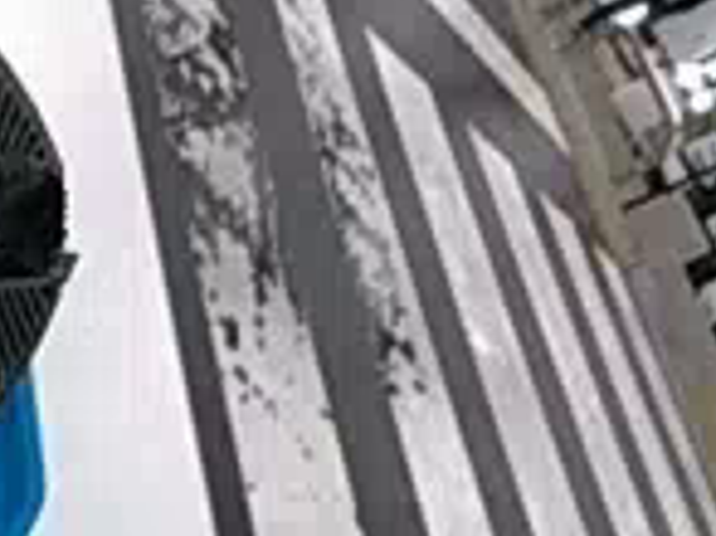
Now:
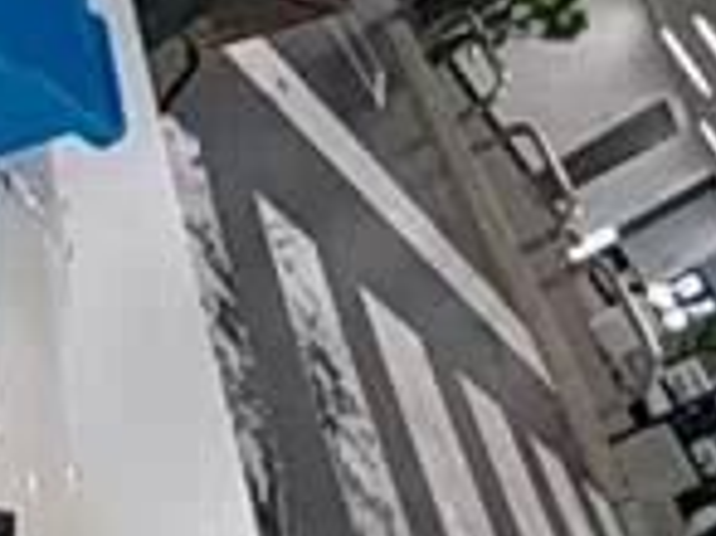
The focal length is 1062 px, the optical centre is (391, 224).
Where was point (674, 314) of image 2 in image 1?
[701, 95]
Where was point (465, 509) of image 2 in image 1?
[467, 252]
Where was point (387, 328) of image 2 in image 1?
[394, 75]
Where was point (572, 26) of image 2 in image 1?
out of view
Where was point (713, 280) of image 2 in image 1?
out of view
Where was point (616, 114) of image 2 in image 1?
out of view
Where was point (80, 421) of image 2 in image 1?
out of view
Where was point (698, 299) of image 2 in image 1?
out of view
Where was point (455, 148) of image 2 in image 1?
out of view
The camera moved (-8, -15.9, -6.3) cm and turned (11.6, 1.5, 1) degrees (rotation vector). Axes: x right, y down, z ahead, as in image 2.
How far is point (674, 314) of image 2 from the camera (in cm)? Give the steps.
Match in image 1: (701, 95)
Lens distortion: small
With the camera's turn undone = (701, 95) rotated by (-11.6, -1.5, -1) degrees = (669, 306)
Parallax in y = 306 − 314 = -8 px, too small to triangulate
Depth ≈ 750.1 cm
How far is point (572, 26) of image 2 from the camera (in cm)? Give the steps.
Match in image 1: out of view, so can't triangulate
Depth ≈ 741.0 cm
